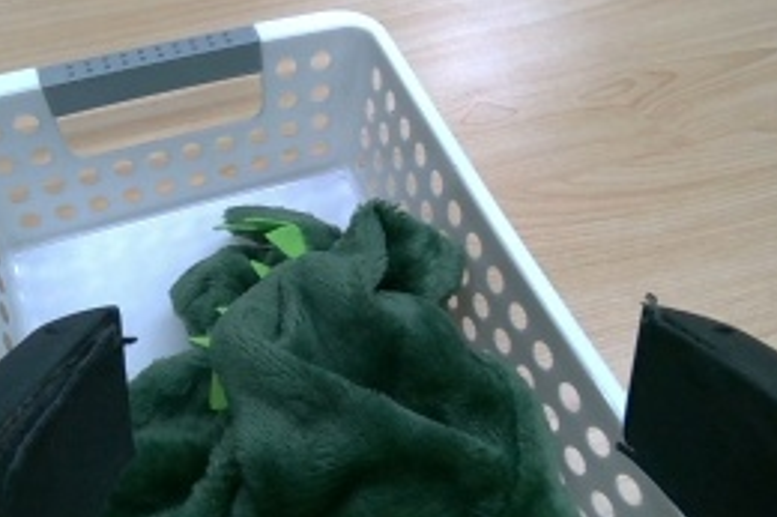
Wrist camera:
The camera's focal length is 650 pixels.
[request] The length of the grey handle is what?
[reply] around 7.9cm
[request] Tell me how far it is between the grey handle at (147,70) and the cloth at (351,452).
[reply] around 15.8cm
